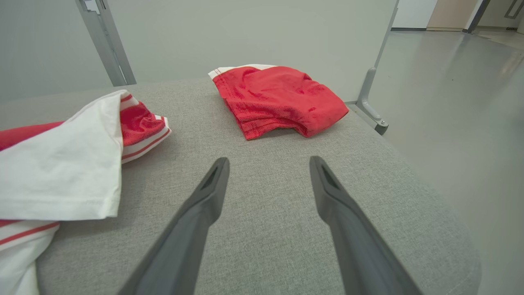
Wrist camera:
How wide must the gripper open to fit around the garment @ x=273, y=97 in centimetres?
16.9 centimeters.
